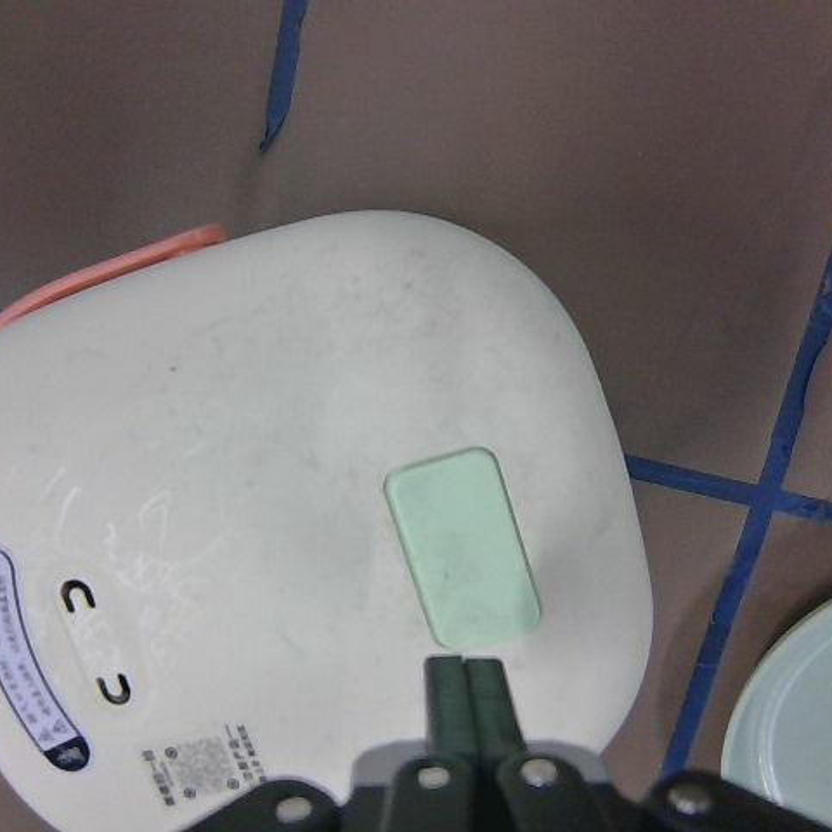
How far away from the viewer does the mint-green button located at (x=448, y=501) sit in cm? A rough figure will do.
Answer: about 18 centimetres
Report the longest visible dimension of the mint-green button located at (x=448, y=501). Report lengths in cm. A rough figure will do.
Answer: about 5 centimetres
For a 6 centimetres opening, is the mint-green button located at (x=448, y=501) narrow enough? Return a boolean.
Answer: true
